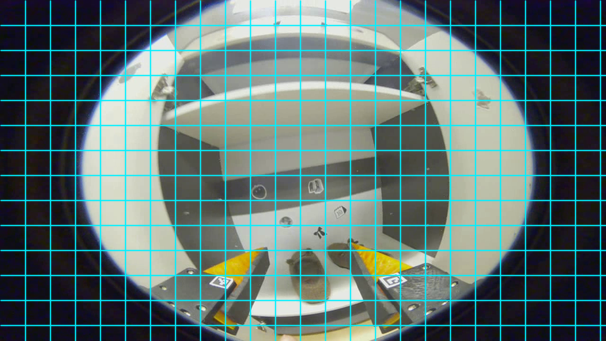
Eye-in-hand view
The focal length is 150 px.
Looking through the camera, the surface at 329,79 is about 16 in away.
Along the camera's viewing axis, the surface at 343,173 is 17 in out.
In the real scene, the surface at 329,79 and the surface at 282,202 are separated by 18 in, point to point.
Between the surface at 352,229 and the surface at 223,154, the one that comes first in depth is the surface at 223,154.
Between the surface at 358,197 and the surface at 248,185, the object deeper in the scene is the surface at 358,197.
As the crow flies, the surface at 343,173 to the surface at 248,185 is 11 in.
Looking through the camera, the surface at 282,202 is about 16 in away.
